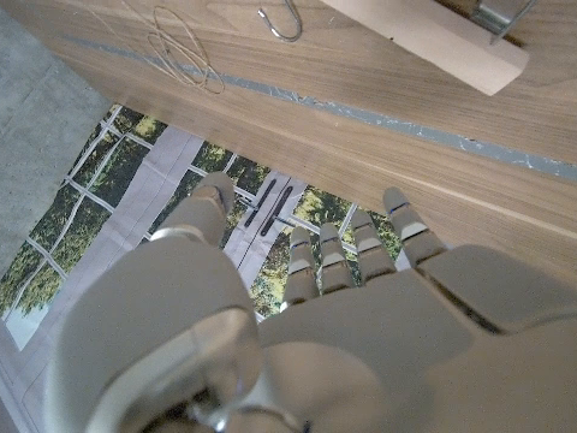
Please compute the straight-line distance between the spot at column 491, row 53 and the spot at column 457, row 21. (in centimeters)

About 2.8 cm.

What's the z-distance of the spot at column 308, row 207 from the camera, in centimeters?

Its depth is about 58.9 cm.

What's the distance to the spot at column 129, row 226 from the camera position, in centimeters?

Estimated at 72.5 cm.

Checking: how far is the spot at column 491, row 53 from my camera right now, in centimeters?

The spot at column 491, row 53 sits about 17.1 cm away.

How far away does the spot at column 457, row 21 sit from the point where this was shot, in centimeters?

That's 17.3 cm.

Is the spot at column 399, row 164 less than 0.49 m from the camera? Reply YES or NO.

YES

